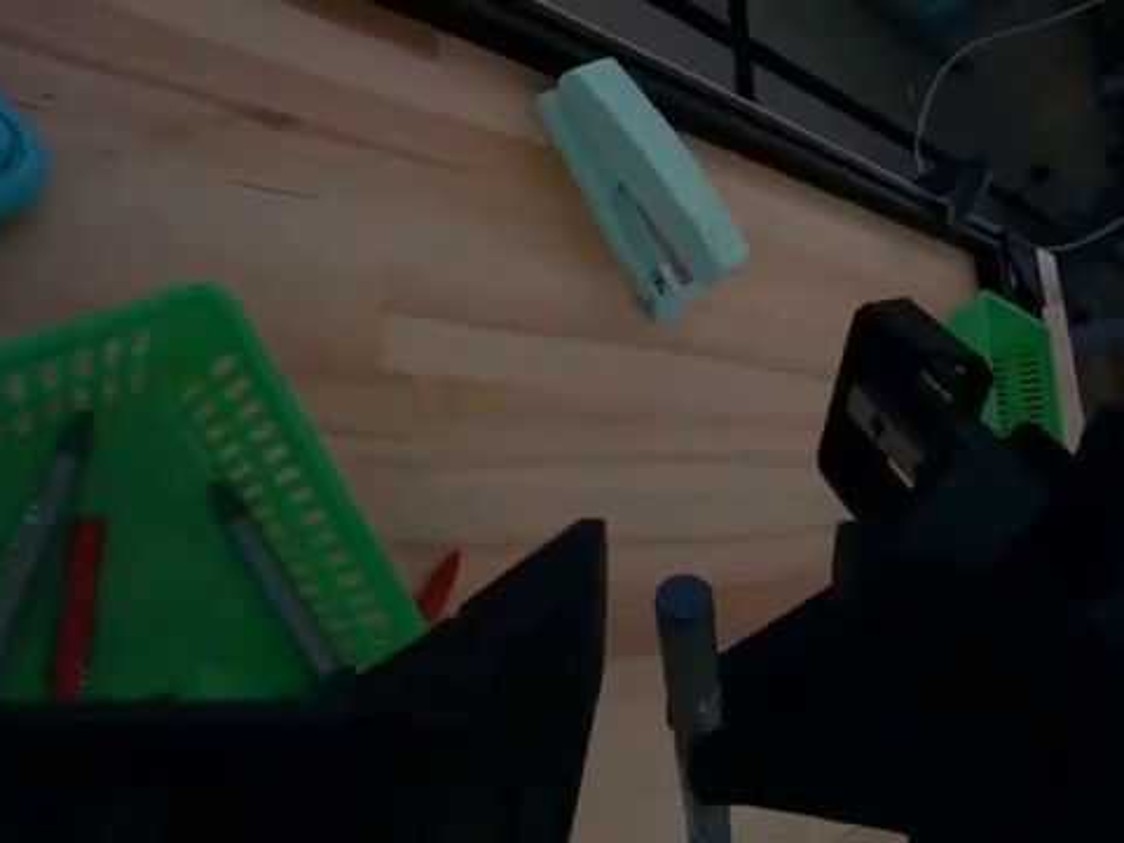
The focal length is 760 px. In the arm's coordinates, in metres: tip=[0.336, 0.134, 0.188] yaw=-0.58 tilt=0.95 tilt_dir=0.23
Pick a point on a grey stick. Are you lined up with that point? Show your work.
Grey stick: pixel (684, 595)
Spot straight below the gripper: (284, 608)
Offset right in the picture ≈ -0.012 m (measured in the arm's xy plane; from this camera angle, the point appears right of the landing spot)
Offset up in the picture ≈ -0.005 m
Picture right, in the arm's axes = (cos(yaw), sin(yaw)) = (cos(-0.58), sin(-0.58)) = (0.836, -0.548)
Picture up, in the arm's axes = (-sin(yaw), cos(yaw)) = (0.548, 0.836)
Move = offset right · picture right + offset up · picture up = -0.012 · (0.836, -0.548) + (-0.005) · (0.548, 0.836) = (-0.013, 0.002) m
New position = tip + move = (0.336, 0.134) + (-0.013, 0.002) = (0.323, 0.136) m
Length of the move = √((-0.013)² + 0.002²) = 0.013 m
Lined up (within 0.02 m)? 0.013 < 0.02, so yes
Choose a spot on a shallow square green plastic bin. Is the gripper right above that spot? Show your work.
Shallow square green plastic bin: pixel (158, 364)
Spot straight below the gripper: (284, 608)
Offset right in the picture ≈ -0.047 m
Offset up in the picture ≈ 0.067 m
Picture right, in the arm's axes = (cos(yaw), sin(yaw)) = (cos(-0.58), sin(-0.58)) = (0.836, -0.548)
Picture up, in the arm's axes = (-sin(yaw), cos(yaw)) = (0.548, 0.836)
Move = offset right · picture right + offset up · picture up = -0.047 · (0.836, -0.548) + 0.067 · (0.548, 0.836) = (-0.003, 0.082) m
New position = tip + move = (0.336, 0.134) + (-0.003, 0.082) = (0.333, 0.216) m
Length of the move = √((-0.003)² + 0.082²) = 0.082 m
Lined up (within 0.02 m)? 0.082 ≥ 0.02, so no
